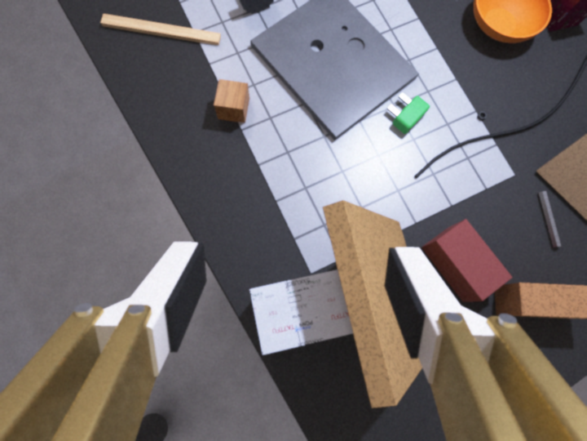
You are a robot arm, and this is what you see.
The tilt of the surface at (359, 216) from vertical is 30°.
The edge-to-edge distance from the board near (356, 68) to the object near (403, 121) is 0.6 cm.
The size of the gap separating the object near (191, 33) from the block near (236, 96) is 6.9 cm.
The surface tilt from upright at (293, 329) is 90°.
